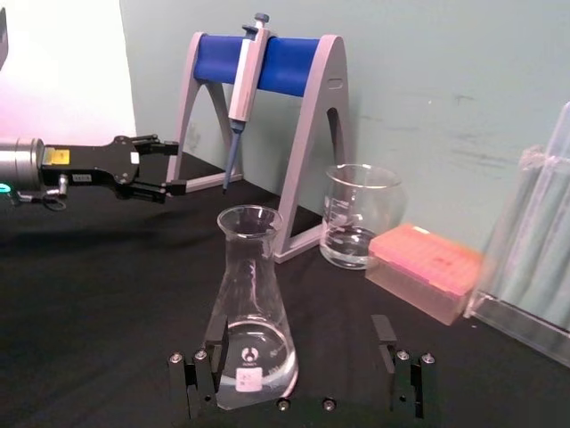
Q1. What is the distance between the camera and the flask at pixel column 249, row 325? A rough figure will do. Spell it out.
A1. twenty-four centimetres

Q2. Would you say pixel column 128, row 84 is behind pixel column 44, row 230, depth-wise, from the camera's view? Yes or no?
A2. yes

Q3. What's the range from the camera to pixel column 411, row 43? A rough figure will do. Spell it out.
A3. forty-two centimetres

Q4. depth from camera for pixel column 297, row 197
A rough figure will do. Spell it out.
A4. forty-four centimetres

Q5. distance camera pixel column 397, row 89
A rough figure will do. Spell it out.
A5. forty-four centimetres

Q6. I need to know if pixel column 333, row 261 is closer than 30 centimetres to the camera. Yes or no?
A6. no

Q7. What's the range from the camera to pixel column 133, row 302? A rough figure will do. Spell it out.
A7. thirty-seven centimetres

